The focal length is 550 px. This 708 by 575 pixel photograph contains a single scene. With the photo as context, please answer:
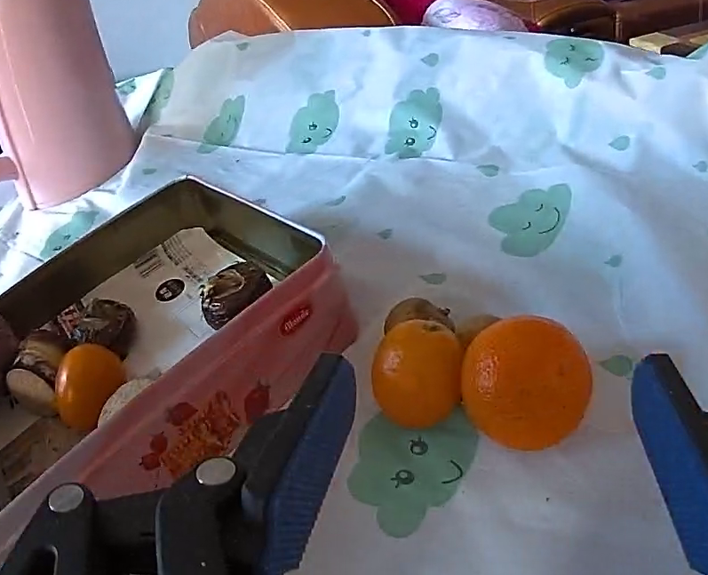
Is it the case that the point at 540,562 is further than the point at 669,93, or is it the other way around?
the point at 669,93

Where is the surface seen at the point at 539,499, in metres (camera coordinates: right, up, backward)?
(0.059, -0.074, -0.168)

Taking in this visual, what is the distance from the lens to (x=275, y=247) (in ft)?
0.94

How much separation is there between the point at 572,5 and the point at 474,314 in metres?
2.18

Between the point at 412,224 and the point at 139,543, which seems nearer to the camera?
the point at 139,543

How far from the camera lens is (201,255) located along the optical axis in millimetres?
333

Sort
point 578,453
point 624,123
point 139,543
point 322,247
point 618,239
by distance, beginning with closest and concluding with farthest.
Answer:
1. point 139,543
2. point 578,453
3. point 322,247
4. point 618,239
5. point 624,123

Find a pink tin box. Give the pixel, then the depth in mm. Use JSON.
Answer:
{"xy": [271, 347], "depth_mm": 217}

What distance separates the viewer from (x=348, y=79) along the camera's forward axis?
16.89 inches

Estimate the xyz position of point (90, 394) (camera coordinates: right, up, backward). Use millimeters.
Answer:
(-123, -50, -227)

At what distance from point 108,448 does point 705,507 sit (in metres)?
0.18

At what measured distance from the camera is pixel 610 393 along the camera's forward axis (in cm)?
19.2

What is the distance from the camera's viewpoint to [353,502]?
18.7 cm

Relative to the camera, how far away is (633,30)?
197.8 cm

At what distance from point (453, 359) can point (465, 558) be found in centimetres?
7.0

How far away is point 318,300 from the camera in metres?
0.23

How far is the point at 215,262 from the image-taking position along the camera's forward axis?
0.32 metres

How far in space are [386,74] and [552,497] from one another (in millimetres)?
342
